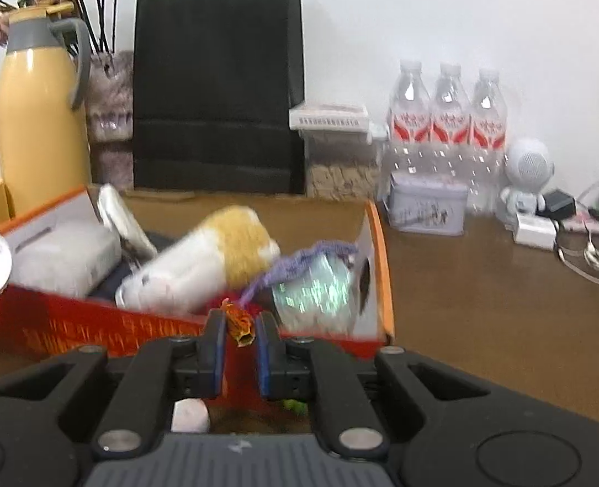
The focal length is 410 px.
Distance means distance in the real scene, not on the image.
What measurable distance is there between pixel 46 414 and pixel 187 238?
24.4cm

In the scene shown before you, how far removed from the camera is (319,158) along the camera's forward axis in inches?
21.55

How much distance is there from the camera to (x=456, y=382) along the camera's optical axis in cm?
7.8

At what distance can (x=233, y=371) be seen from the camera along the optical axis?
0.725 feet

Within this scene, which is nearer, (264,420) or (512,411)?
(512,411)

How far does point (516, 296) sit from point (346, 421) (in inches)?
15.20

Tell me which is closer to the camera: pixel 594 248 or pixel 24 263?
pixel 24 263

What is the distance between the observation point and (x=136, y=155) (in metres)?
0.606

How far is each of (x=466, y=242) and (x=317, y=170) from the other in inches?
8.77

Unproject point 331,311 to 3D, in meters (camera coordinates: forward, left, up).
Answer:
(0.286, -0.023, -0.048)

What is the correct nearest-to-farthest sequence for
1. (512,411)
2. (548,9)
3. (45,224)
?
(512,411) < (45,224) < (548,9)

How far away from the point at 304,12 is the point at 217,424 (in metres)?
0.596

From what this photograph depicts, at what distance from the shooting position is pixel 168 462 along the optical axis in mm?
51

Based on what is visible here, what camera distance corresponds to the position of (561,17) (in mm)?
501

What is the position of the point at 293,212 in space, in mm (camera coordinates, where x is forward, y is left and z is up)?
(419, 6, 31)

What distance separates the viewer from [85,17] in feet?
1.737

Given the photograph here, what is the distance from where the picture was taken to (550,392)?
0.830 ft

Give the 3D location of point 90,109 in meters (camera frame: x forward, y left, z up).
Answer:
(0.565, 0.326, 0.212)

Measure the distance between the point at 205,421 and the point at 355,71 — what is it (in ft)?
1.830

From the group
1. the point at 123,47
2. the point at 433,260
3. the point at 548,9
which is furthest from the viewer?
the point at 123,47

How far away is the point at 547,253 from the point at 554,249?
21mm

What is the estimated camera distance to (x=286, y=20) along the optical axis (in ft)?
1.584

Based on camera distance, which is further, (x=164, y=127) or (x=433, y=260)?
(x=164, y=127)
